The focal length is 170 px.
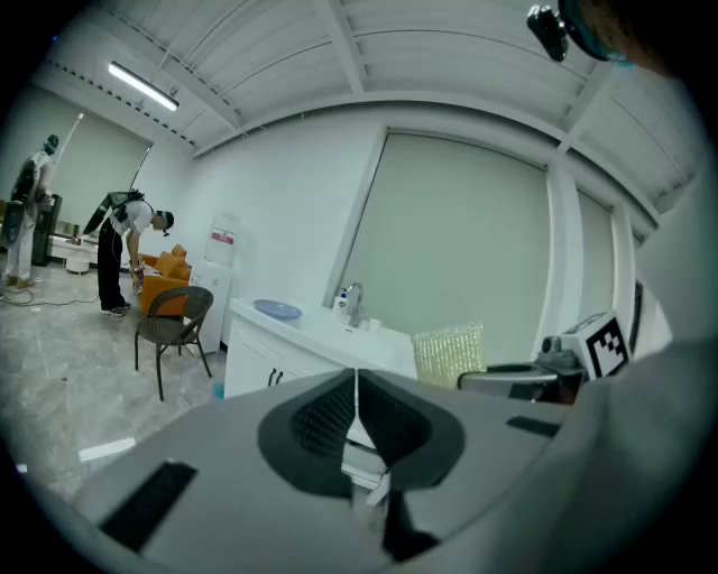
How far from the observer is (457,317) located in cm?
104.0

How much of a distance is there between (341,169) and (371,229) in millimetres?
559

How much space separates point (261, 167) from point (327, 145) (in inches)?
31.41

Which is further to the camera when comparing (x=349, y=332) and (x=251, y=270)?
(x=251, y=270)

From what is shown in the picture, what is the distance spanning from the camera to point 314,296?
45.19 inches

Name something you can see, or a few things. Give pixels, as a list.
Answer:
- plate (277, 311)

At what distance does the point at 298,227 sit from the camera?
1.24 m

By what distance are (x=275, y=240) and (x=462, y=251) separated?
144.4 cm

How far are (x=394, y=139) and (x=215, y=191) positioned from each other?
91.69 inches

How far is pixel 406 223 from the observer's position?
46.85 inches

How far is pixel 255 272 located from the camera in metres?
1.32

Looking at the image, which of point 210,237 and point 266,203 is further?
point 266,203

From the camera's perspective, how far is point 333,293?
4.099ft

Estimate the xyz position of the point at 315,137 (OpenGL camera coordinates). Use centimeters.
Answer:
(-42.5, 148.6, -133.5)

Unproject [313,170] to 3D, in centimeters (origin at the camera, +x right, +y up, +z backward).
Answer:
(-39.0, 100.4, -127.7)

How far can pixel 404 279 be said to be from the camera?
115.7 cm

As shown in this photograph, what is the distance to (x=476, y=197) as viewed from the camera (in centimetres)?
107.1

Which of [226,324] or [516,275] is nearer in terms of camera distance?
[516,275]
